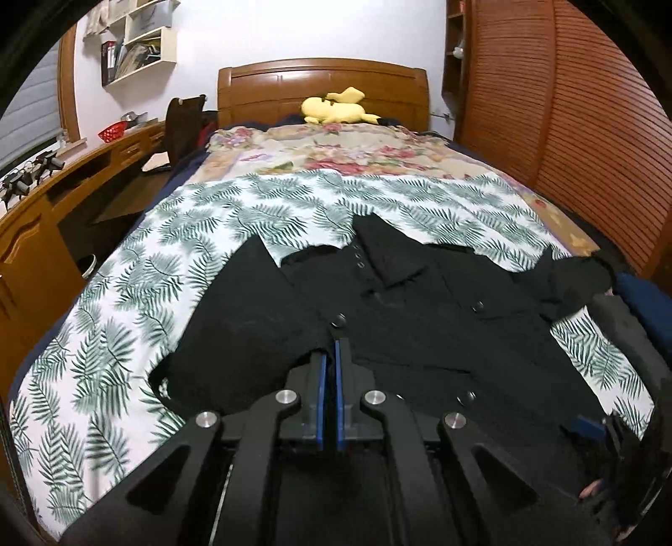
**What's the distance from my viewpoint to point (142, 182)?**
Approx. 101.2 centimeters

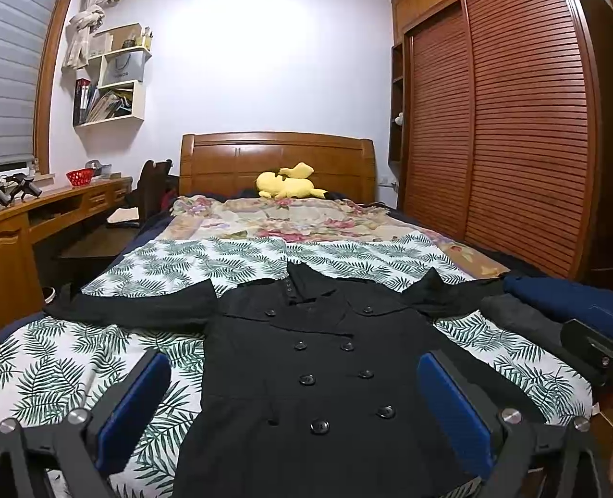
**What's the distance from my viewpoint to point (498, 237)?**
Approx. 107.0 centimeters

